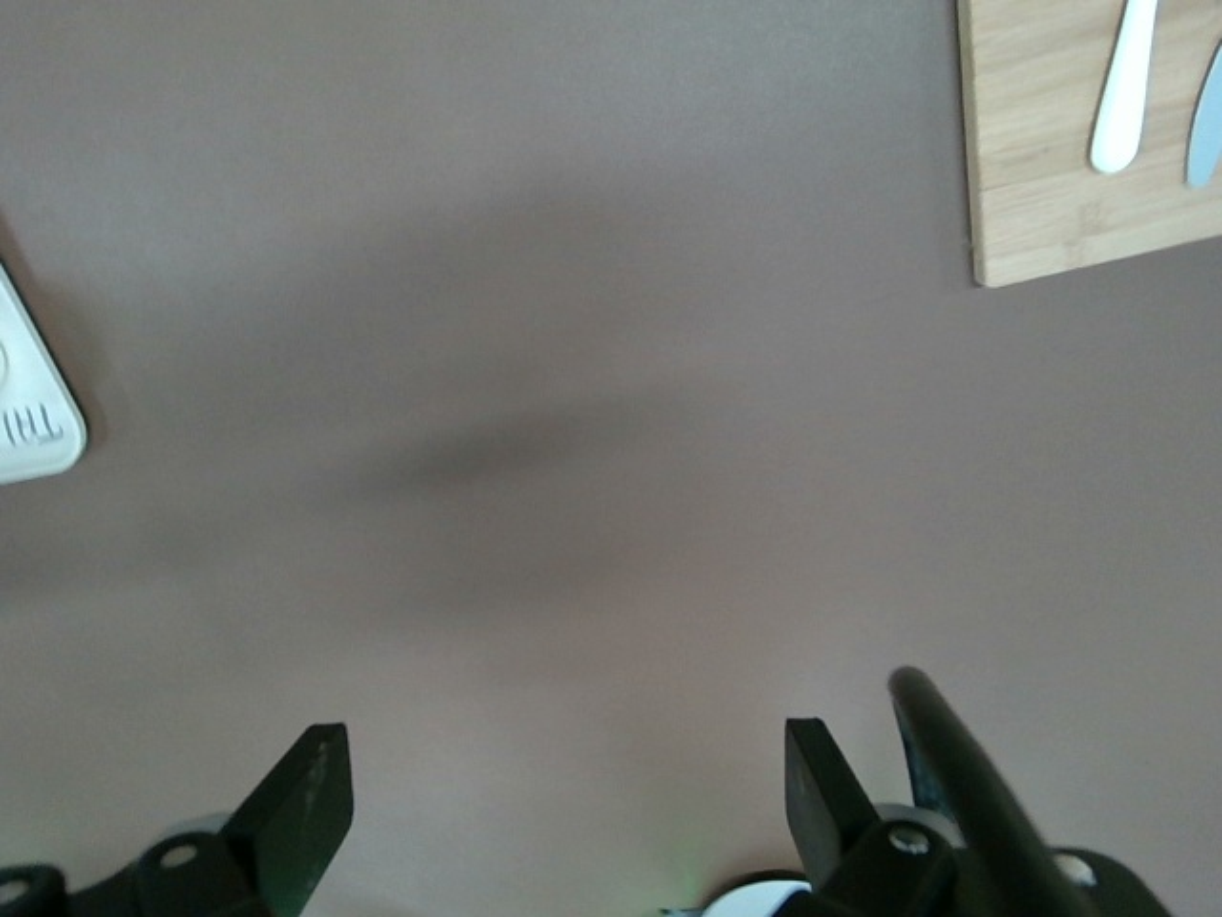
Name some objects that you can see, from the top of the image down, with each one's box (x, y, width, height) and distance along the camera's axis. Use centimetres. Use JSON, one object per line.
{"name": "wooden cutting board", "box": [959, 0, 263, 287], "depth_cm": 37.2}
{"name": "white utensil handle", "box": [1090, 0, 67, 174], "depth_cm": 37.9}
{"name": "white plastic device", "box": [0, 267, 86, 216], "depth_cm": 48.5}

